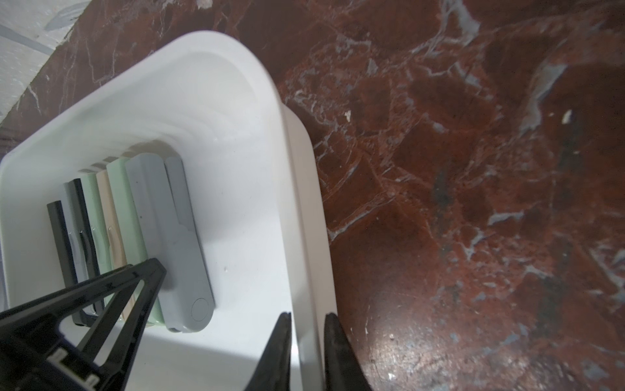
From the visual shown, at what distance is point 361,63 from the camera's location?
138mm

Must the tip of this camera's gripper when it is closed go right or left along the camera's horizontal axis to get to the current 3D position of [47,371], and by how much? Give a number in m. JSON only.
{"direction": "left", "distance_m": 0.116}

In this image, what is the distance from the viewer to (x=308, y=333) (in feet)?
0.259

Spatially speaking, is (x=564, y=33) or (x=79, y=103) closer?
(x=564, y=33)

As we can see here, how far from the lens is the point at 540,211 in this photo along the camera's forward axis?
0.350 ft

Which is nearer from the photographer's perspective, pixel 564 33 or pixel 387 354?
pixel 564 33

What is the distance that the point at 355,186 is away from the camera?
14.3cm

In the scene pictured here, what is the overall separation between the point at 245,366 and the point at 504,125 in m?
0.239

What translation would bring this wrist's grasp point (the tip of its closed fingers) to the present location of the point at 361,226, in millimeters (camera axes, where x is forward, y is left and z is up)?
(48, -36, 32)

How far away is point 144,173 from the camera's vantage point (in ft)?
0.572

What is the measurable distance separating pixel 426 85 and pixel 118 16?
12.91 inches

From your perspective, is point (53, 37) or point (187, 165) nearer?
point (187, 165)

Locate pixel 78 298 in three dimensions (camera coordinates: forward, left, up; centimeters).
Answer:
(11.8, 12.2, -5.1)

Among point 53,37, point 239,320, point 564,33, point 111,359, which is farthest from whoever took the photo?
point 53,37

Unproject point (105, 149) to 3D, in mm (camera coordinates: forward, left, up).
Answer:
(193, 176, 39)

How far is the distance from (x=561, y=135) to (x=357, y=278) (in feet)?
0.403

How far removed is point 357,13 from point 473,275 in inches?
6.28

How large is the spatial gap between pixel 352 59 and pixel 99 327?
0.795ft

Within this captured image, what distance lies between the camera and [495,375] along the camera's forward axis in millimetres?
118

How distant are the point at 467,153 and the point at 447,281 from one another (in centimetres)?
6.7

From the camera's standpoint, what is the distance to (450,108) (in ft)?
0.393

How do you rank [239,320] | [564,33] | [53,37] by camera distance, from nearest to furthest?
[564,33]
[239,320]
[53,37]

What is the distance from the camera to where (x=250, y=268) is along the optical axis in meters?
0.179

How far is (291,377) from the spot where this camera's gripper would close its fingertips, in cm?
8.9

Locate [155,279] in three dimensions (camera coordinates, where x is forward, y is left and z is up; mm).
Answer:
(161, 110, -57)

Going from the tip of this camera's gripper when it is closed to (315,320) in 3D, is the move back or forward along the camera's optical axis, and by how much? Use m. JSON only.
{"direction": "back", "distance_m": 0.017}

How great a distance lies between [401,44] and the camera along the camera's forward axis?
128 mm
